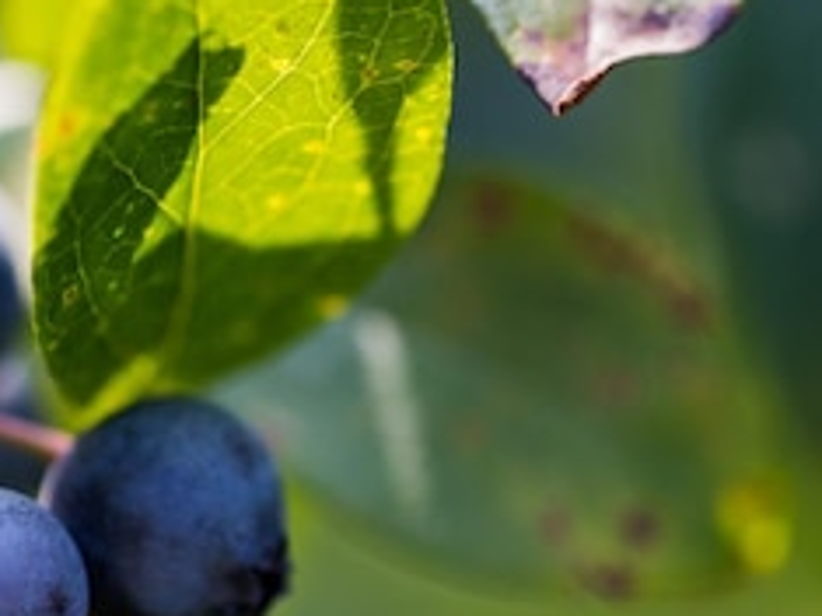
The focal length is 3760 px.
Let me know whether the leaf with brown spot located at (x=533, y=411) exceeds 1.4 centimeters in width.
A) No
B) Yes

B)

What distance separates the sunlit green leaf located at (x=232, y=85) from the camera?
A) 13.4 centimeters
B) 30.8 centimeters
C) 20.3 centimeters

C)

The leaf with brown spot located at (x=533, y=411) is how far from the camera?
A) 26.1 centimeters
B) 11.9 centimeters

A)

Roughly how far is the leaf with brown spot located at (x=533, y=411) from the sunlit green leaf located at (x=232, y=85) in the actual scene?
A) 4.1 centimeters
B) 6.6 centimeters

B)

